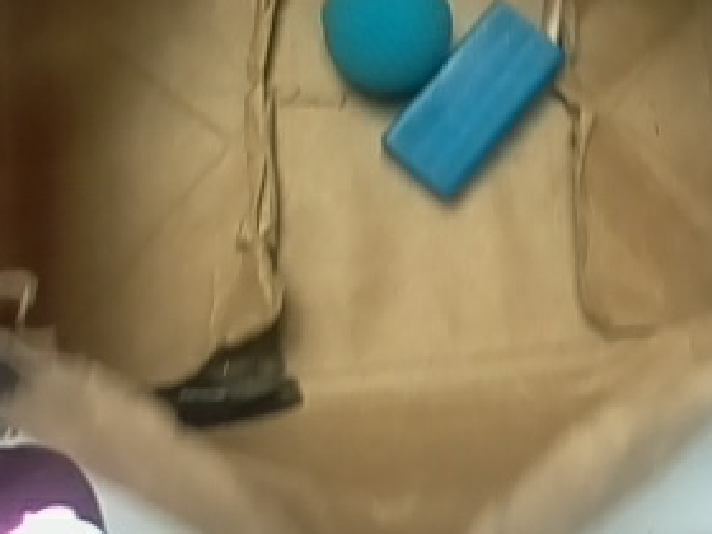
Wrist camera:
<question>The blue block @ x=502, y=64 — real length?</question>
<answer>roughly 63 mm</answer>
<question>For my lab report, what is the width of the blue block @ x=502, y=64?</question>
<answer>roughly 30 mm</answer>
